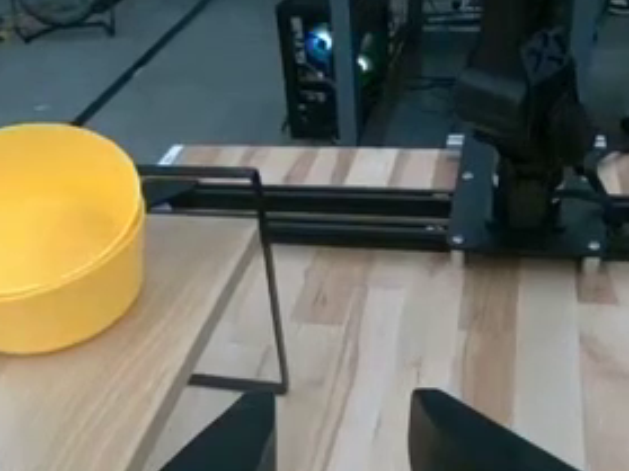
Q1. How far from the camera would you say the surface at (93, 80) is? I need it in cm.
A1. 354.1

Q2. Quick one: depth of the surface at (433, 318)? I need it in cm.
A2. 57.4

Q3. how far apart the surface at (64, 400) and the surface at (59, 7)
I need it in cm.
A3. 411.4

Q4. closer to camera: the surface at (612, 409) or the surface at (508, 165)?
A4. surface at (612, 409)

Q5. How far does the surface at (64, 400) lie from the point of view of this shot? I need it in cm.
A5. 32.6

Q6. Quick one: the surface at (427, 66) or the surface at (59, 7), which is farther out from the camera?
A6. surface at (59, 7)

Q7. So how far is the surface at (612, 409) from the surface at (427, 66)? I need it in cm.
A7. 266.3

